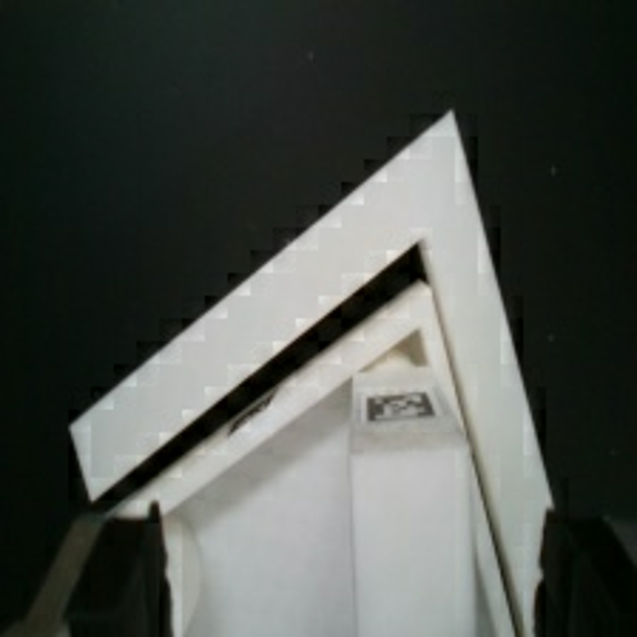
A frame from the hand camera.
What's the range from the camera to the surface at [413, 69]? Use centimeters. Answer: around 19.5 cm
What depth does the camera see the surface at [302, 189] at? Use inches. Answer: around 7.9 in
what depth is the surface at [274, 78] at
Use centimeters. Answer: around 20.0 cm
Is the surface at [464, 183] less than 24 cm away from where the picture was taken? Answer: yes
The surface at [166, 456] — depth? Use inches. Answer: around 8.0 in
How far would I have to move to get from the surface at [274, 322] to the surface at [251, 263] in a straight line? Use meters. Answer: around 0.034 m
